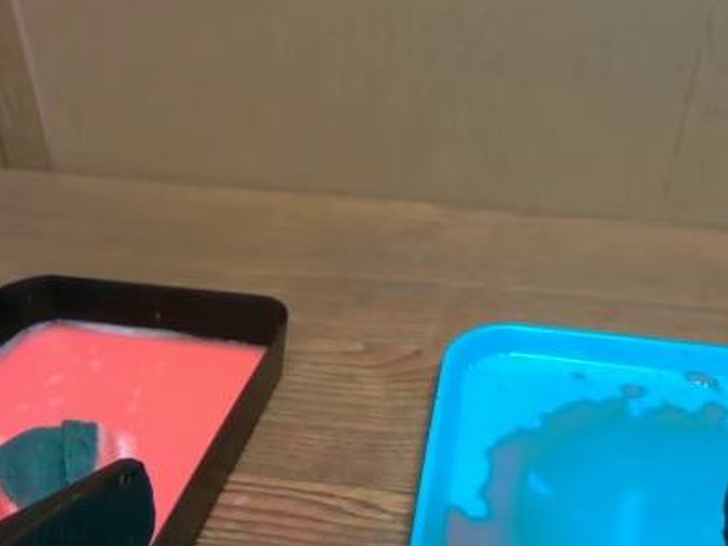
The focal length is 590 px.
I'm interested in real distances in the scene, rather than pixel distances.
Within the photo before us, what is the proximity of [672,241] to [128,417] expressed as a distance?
1.572 ft

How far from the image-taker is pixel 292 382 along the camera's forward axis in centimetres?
37.6

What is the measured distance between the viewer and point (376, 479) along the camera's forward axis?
306mm

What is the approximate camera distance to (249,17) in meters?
0.59

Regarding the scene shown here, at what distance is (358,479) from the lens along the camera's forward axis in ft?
1.01

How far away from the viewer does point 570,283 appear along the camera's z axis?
0.47 m

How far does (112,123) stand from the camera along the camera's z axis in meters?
0.68

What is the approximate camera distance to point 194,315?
0.40 meters

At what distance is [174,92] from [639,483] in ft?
1.88

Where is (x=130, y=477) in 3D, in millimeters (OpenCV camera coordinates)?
(-35, 31, 94)

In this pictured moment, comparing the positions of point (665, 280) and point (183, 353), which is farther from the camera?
point (665, 280)

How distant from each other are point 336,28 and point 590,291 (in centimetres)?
34.2

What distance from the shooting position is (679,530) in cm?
26.4

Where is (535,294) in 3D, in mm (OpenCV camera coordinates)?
(137, 17, 459)

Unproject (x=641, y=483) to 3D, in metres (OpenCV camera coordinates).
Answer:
(0.144, 0.110, 0.290)

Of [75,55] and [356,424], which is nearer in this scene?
[356,424]

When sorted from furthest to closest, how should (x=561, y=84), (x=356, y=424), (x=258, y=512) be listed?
(x=561, y=84) → (x=356, y=424) → (x=258, y=512)

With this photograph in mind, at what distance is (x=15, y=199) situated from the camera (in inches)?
25.06

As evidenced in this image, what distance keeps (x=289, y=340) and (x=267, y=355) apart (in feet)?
0.23

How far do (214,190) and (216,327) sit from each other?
294 millimetres

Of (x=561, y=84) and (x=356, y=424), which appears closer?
(x=356, y=424)

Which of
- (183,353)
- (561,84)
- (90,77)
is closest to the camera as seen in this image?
(183,353)

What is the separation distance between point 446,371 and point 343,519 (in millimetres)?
107
